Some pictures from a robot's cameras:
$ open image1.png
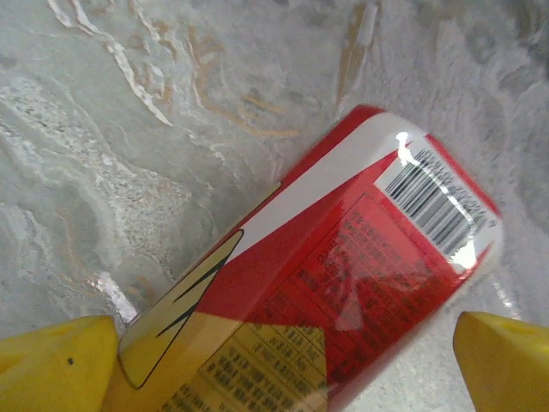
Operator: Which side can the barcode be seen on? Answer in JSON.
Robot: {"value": "right"}
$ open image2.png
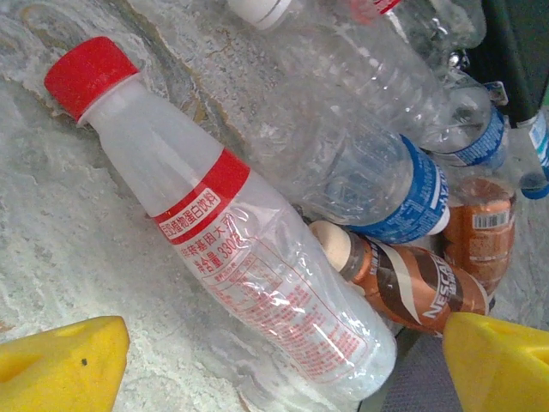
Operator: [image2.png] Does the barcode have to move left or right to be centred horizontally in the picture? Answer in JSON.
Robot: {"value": "left"}
